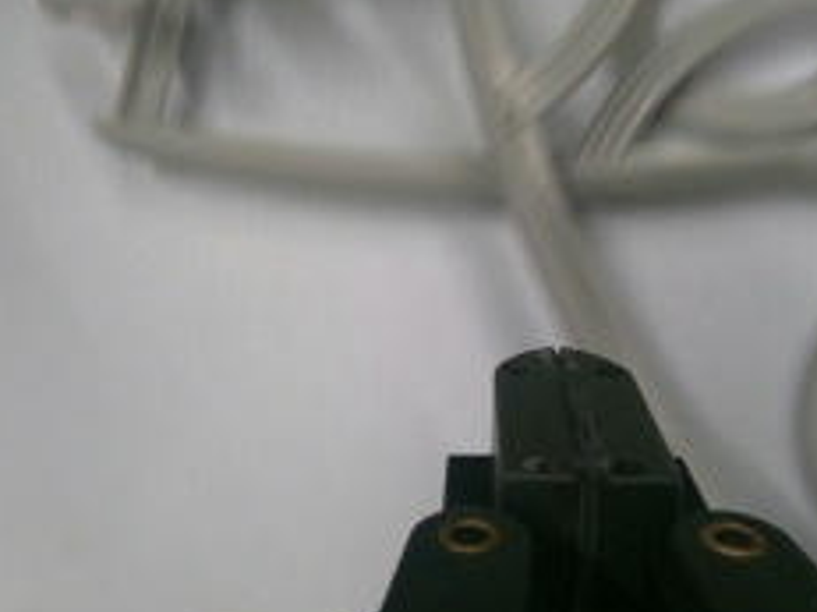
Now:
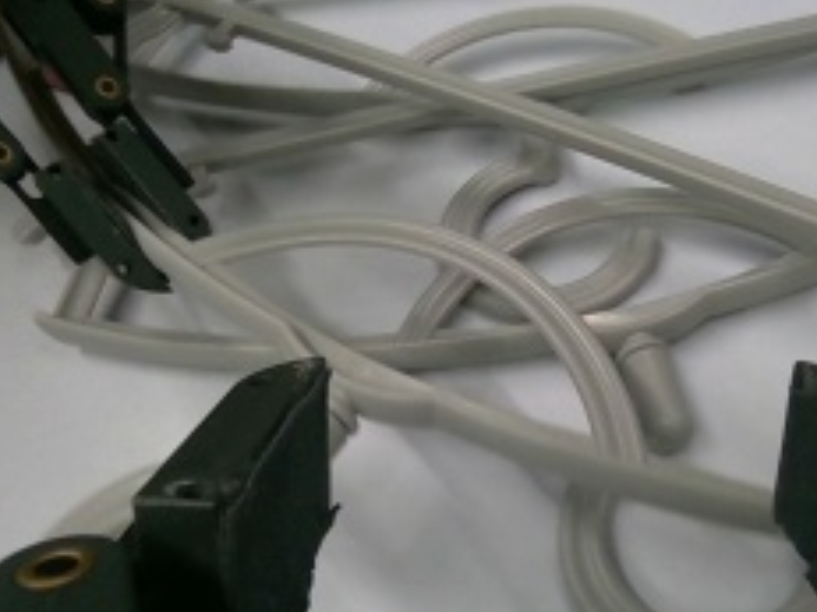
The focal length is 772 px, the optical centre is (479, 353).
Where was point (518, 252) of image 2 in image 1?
[712, 52]
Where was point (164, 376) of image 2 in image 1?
[257, 198]
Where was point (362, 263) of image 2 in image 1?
[503, 57]
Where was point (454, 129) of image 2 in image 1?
out of view
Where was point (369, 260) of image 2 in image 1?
[512, 52]
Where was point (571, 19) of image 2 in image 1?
out of view
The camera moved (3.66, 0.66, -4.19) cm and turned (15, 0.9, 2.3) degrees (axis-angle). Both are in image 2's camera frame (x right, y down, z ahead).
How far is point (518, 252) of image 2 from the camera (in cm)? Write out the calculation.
In image 1: (712, 52)
Lens distortion: small
Without the rotation = (712, 52) rotated by (-15, -0.9, -2.3) degrees = (677, 260)
Shift in x = 677 - 518 = 159 px
Pixels from centre = 677 - 479 = 198 px
Depth = (focal length · move right - pixels from centre · move ahead) / shift = (772 · 3.66 - 198 · (-4.19)) / 159 = (2825.52 - (-829.62)) / 159 = 3655.14 / 159 = 23.0 cm
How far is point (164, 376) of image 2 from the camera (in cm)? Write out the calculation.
In image 1: (257, 198)
Lens distortion: small
Without the rotation = (257, 198) rotated by (-15, -0.9, -2.3) degrees = (246, 411)
Shift in x = 246 - 164 = 82 px
Pixels from centre = 246 - 479 = -233 px
Depth = (focal length · move right - pixels from centre · move ahead) / shift = (772 · 3.66 - (-233) · (-4.19)) / 82 = (2825.52 - 976.27) / 82 = 1849.25 / 82 = 22.6 cm
